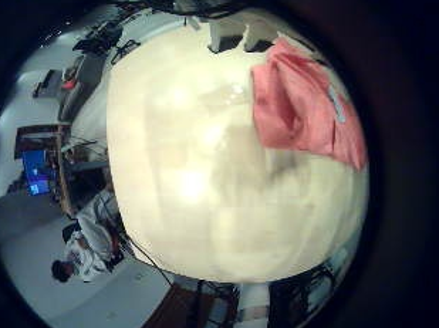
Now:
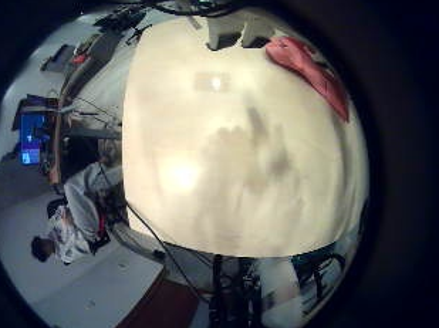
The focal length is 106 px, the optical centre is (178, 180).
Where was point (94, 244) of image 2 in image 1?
[110, 262]
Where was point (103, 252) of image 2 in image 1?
[119, 268]
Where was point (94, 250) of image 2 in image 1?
[111, 268]
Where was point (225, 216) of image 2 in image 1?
[197, 257]
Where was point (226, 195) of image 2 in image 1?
[194, 245]
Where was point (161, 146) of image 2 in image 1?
[144, 209]
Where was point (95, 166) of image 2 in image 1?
[103, 195]
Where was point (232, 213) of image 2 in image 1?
[201, 256]
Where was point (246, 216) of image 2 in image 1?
[213, 258]
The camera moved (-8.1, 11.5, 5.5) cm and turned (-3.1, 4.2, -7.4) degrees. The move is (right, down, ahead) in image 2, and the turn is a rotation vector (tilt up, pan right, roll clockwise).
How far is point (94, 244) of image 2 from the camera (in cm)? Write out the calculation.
Match in image 1: (110, 262)
Lens distortion: too large to triangulate
Estimated depth ≈ 81.2 cm
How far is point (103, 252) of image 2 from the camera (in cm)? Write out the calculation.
Match in image 1: (119, 268)
Lens distortion: too large to triangulate
Estimated depth ≈ 130.0 cm
